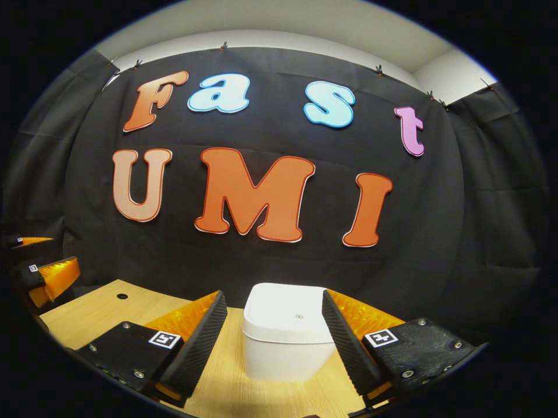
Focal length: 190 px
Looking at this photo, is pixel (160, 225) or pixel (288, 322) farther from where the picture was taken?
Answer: pixel (160, 225)
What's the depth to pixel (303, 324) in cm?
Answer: 25
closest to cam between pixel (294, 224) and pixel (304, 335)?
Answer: pixel (304, 335)
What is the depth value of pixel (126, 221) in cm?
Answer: 55
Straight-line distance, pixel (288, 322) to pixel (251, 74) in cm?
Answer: 84
